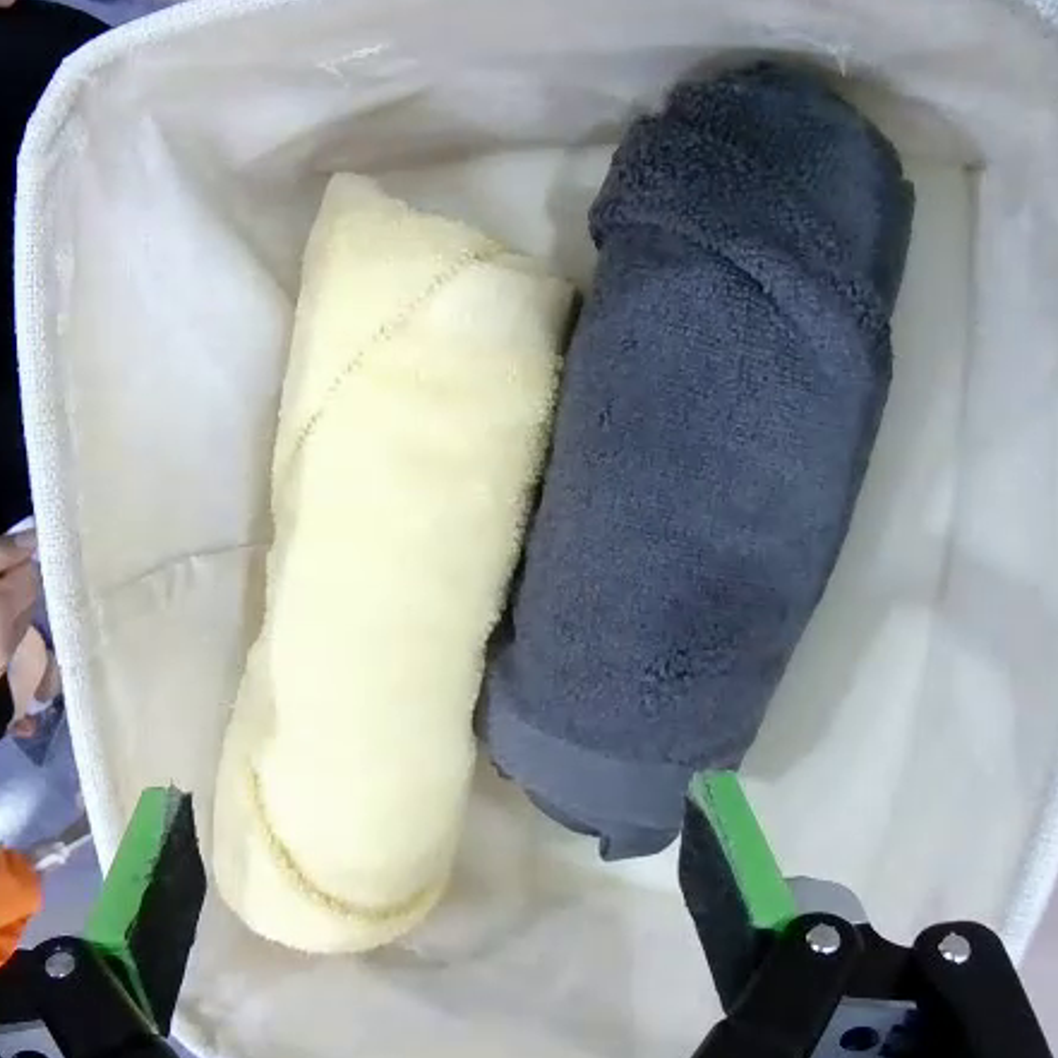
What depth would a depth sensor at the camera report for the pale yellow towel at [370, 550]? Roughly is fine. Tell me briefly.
Depth: 22 cm.
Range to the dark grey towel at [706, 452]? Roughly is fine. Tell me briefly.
Estimated at 18 cm.
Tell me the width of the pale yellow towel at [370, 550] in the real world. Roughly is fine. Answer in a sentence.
It measures about 7 cm.
